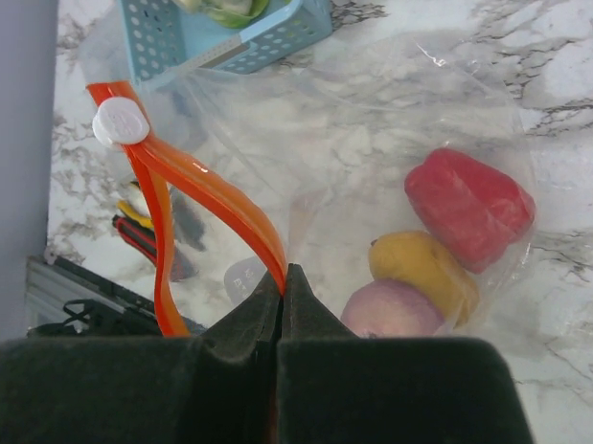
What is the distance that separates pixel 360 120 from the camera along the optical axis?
362 millimetres

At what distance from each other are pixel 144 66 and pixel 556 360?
481 millimetres

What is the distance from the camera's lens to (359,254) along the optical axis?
0.37 metres

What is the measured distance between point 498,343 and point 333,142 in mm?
237

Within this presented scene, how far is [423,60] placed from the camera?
12.97 inches

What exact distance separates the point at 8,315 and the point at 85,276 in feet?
0.71

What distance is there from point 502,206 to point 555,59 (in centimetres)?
14.0

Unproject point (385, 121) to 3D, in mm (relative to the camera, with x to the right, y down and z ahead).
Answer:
(84, -95, 351)

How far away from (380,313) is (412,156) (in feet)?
0.54

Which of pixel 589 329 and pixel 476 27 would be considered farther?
pixel 476 27

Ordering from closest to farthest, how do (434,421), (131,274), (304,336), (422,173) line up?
(434,421) → (304,336) → (422,173) → (131,274)

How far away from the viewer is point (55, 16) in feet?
2.10

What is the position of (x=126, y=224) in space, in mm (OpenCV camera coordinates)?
(-236, 3, 525)

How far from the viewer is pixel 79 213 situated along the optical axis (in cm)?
60.8

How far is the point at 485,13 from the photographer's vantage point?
0.30 metres

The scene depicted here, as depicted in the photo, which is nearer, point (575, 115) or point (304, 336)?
point (304, 336)

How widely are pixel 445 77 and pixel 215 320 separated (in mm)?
375

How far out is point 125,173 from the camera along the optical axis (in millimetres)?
510

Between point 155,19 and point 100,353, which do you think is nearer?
point 100,353

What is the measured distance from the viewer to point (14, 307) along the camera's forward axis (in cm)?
69.8

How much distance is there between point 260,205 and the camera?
0.43m

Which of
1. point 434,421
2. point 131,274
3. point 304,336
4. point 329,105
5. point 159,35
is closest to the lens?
point 434,421

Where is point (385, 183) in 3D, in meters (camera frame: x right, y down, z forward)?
(0.084, -0.037, 0.355)
